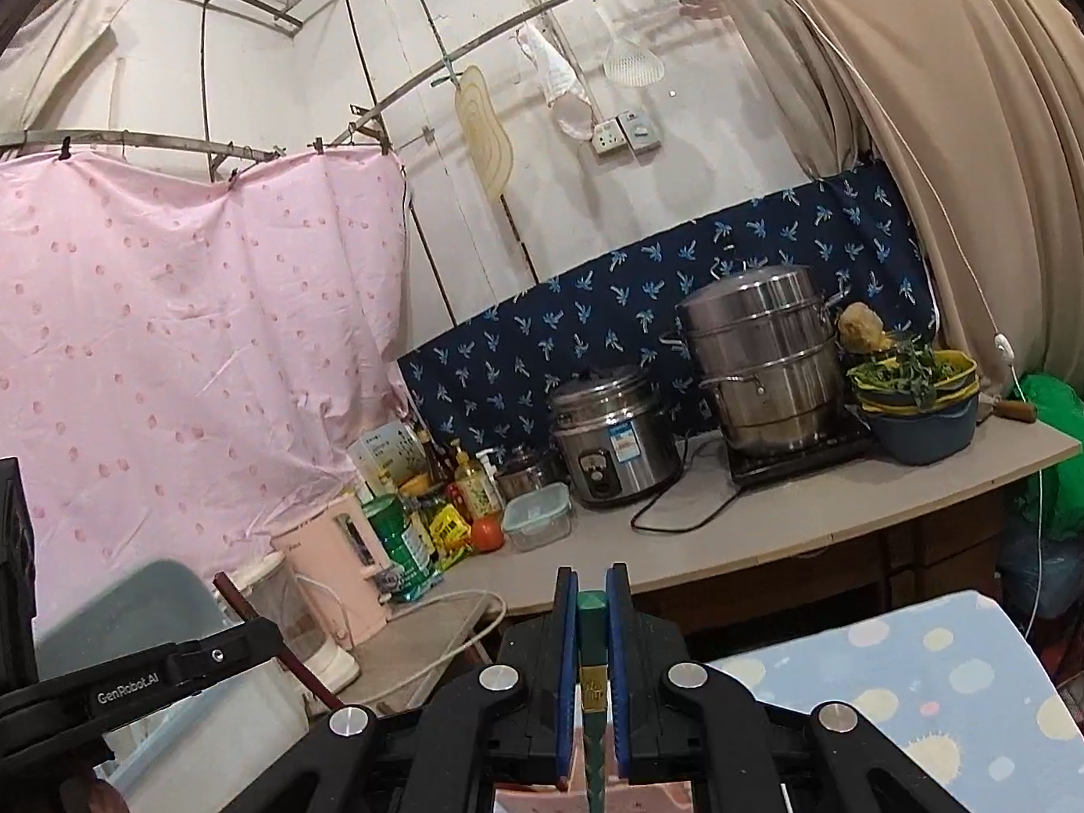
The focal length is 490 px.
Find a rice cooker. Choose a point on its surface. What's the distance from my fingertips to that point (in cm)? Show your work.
Where the fingertips would meet: pixel (597, 597), depth ~ 12.9 cm
Rice cooker: pixel (609, 420), depth ~ 95.9 cm
Ahead = object depth - fingertip depth = 95.9 - 12.9 = 83.0 cm
Right of the fingertips ~ 3.2 cm
Down from the fingertips ~ -12.3 cm
Distance = sqrt(ahead**2 + right**2 + down**2) = sqrt(83.0**2 + 3.2**2 + (-12.3)**2) = 84.0 cm
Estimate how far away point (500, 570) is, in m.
0.927
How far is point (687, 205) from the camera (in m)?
1.128
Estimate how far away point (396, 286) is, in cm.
126.1
